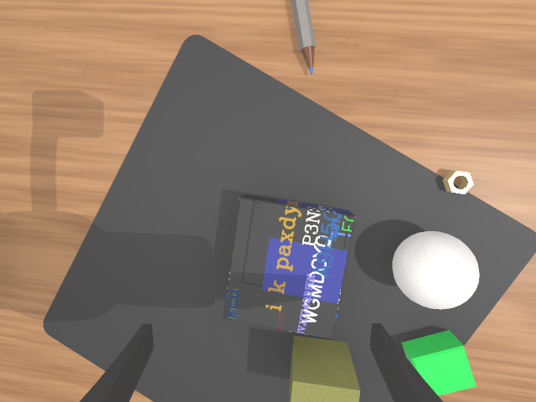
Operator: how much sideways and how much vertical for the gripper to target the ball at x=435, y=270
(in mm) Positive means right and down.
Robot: (87, -19)
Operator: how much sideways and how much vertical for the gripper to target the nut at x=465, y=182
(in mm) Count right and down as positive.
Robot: (121, -56)
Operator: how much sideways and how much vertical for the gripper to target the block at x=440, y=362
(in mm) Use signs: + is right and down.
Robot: (105, 46)
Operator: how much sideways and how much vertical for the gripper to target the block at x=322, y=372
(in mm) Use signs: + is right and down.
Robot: (33, 46)
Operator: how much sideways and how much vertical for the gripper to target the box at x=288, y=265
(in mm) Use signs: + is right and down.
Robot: (15, -10)
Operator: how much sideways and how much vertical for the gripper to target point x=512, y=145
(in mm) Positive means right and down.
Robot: (150, -78)
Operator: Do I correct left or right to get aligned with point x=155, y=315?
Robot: left
